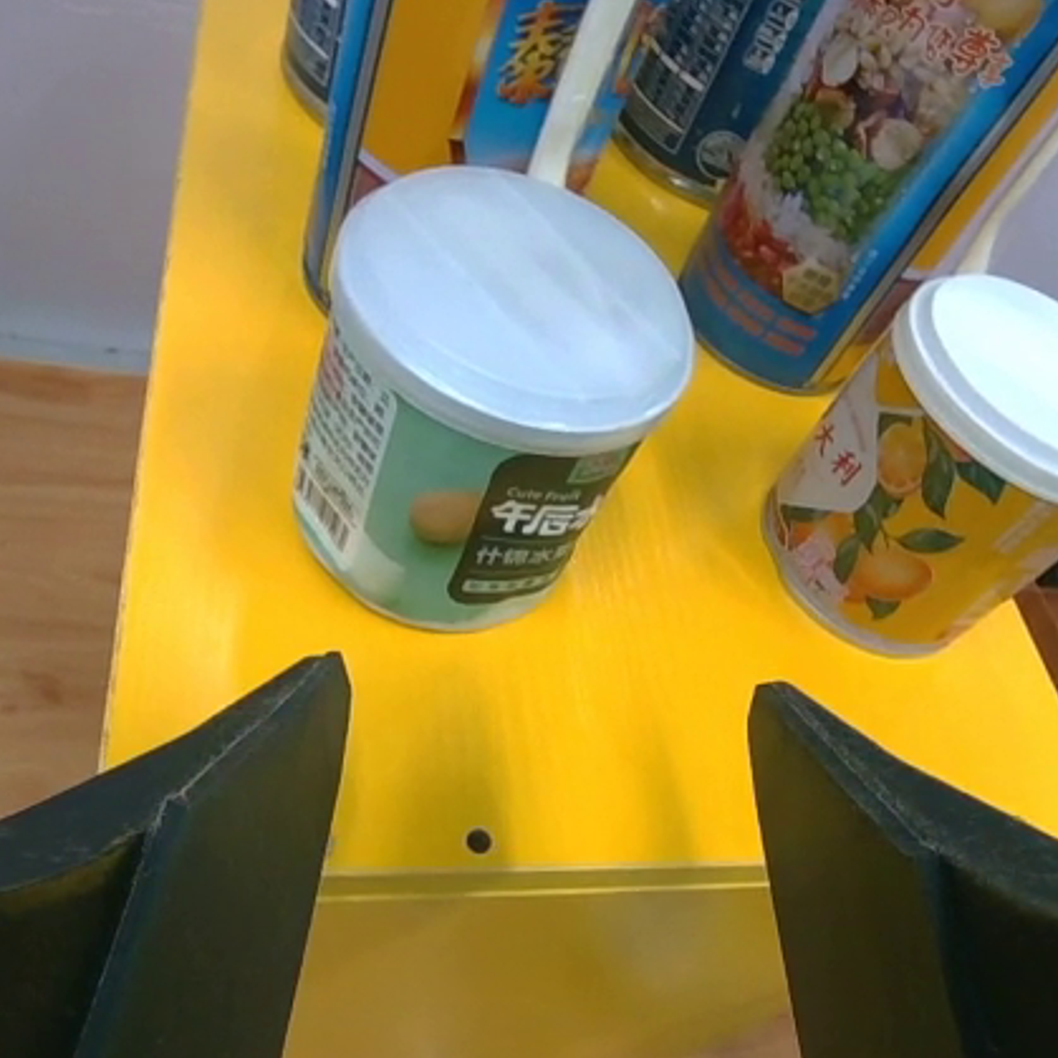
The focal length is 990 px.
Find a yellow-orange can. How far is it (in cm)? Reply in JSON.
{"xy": [993, 425], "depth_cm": 20.0}
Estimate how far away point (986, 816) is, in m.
0.093
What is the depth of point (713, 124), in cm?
33.1
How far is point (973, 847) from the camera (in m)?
0.085
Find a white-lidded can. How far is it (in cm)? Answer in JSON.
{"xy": [511, 337], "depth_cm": 16.7}
